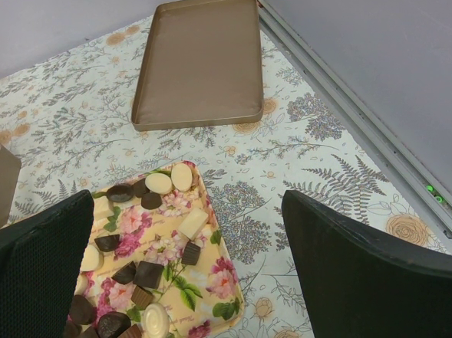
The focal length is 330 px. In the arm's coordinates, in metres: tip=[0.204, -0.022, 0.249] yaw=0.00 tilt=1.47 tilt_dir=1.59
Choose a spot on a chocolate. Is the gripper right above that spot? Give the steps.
Chocolate: at (150, 269)
Where the gripper would land: (240, 300)
Offset right in the picture ≈ -0.096 m
Offset up in the picture ≈ 0.036 m
Picture right, in the arm's axes = (cos(yaw), sin(yaw)) = (cos(0.00), sin(0.00)) = (1.000, 0.000)
Picture up, in the arm's axes = (-sin(yaw), cos(yaw)) = (0.000, 1.000)
Move = offset right × picture right + offset up × picture up = -0.096 × (1.000, 0.000) + 0.036 × (0.000, 1.000) = (-0.096, 0.036) m
Target = tip + move = (0.204, -0.022) + (-0.096, 0.036) = (0.108, 0.014) m
Distance to move = √((-0.096)² + 0.036²) = 0.103 m
Lined up (within 0.02 m)? 0.103 ≥ 0.02, so no
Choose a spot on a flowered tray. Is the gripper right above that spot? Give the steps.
Flowered tray: at (199, 295)
Where the gripper would land: (240, 300)
Offset right in the picture ≈ -0.044 m
Offset up in the picture ≈ 0.009 m
Picture right, in the arm's axes = (cos(yaw), sin(yaw)) = (cos(0.00), sin(0.00)) = (1.000, 0.000)
Picture up, in the arm's axes = (-sin(yaw), cos(yaw)) = (0.000, 1.000)
Move = offset right × picture right + offset up × picture up = -0.044 × (1.000, 0.000) + 0.009 × (0.000, 1.000) = (-0.044, 0.009) m
Target = tip + move = (0.204, -0.022) + (-0.044, 0.009) = (0.160, -0.013) m
Distance to move = √((-0.044)² + 0.009²) = 0.045 m
Lined up (within 0.02 m)? 0.045 ≥ 0.02, so no
